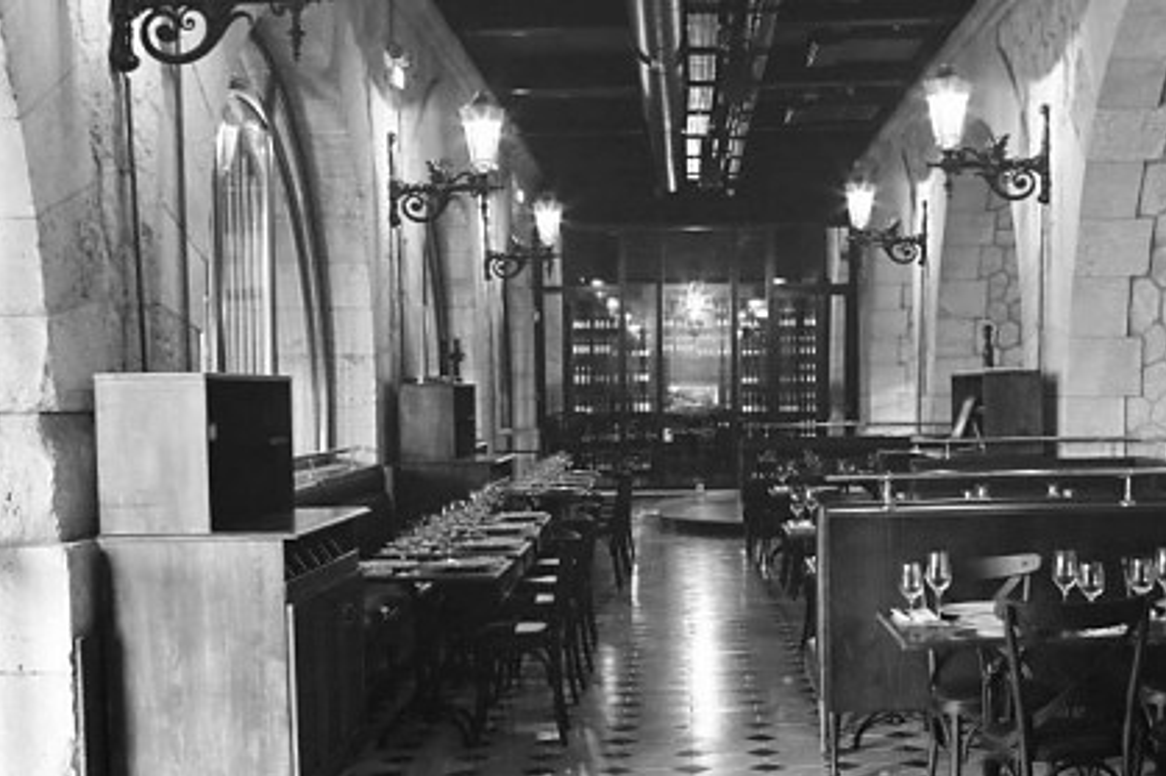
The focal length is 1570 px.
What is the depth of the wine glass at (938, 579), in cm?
557.8
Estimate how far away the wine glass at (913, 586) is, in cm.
544.5
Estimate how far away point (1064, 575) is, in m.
5.375
